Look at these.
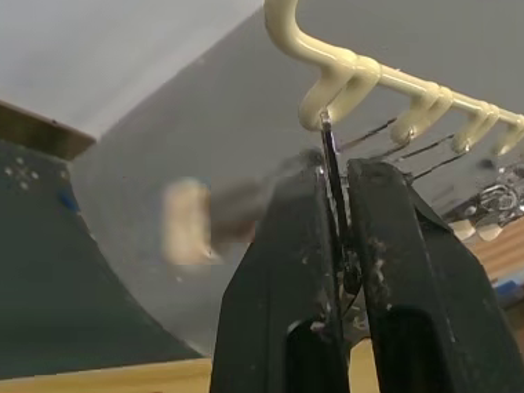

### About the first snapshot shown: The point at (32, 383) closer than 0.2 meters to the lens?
no

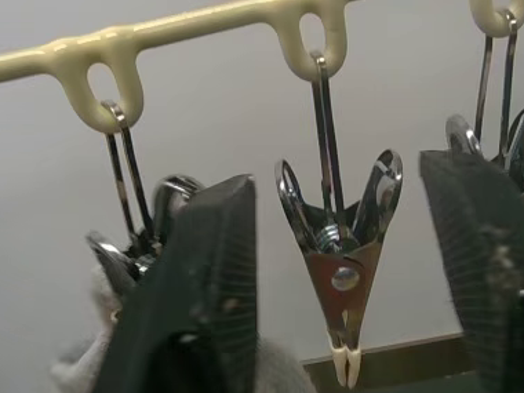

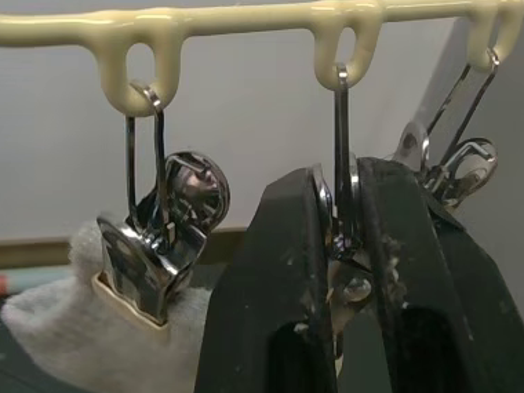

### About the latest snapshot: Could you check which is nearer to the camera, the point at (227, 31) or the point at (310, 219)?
the point at (310, 219)

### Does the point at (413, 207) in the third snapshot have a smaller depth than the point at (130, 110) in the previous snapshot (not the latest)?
yes

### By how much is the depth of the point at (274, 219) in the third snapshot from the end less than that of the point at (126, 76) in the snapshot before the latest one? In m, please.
0.109 meters

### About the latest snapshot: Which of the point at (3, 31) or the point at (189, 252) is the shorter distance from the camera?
the point at (3, 31)

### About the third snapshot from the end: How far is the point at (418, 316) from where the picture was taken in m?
approximately 0.065 meters

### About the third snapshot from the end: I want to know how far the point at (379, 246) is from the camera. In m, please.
approximately 0.070 meters

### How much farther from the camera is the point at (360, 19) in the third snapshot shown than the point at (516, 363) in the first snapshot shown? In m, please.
0.051 meters

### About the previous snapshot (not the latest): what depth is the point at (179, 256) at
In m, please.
approximately 0.080 meters

